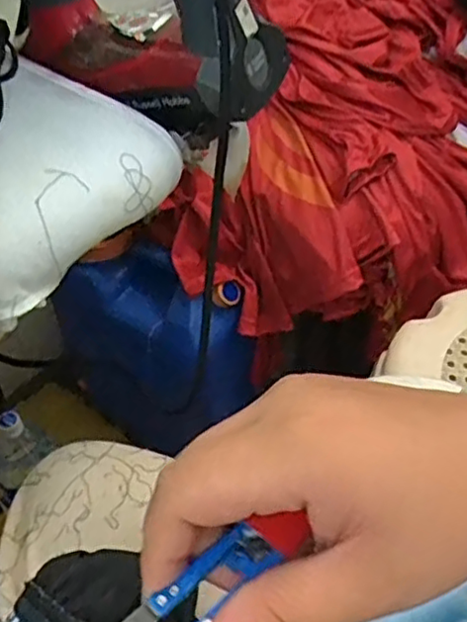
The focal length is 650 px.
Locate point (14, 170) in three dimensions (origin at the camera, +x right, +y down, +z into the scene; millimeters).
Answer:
(-159, -102, 463)

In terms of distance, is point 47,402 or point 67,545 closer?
point 67,545

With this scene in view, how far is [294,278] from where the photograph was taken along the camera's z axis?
874 millimetres

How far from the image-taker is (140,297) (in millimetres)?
927

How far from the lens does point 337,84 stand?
0.86 meters

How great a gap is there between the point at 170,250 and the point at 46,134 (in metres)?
0.41

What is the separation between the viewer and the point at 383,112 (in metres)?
0.84

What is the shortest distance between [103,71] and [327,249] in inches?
14.40

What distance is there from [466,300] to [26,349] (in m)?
0.80

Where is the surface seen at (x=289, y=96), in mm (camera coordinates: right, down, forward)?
(75, -287, 867)

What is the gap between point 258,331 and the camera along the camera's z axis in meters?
0.95

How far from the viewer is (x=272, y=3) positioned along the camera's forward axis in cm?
89.8

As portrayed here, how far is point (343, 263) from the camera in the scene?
2.704 feet

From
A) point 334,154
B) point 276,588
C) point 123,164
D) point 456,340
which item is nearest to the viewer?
point 276,588

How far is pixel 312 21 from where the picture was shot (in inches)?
35.59

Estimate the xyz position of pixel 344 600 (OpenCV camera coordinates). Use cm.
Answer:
(3.1, 8.2, 18.8)

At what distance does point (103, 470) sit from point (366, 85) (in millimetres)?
601

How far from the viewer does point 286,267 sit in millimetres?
870

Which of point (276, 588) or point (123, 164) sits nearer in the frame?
point (276, 588)

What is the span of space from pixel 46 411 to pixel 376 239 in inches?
28.01

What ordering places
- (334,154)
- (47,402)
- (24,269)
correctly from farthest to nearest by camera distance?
(47,402), (334,154), (24,269)

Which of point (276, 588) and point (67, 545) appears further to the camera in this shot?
point (67, 545)

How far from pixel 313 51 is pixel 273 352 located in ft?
1.53
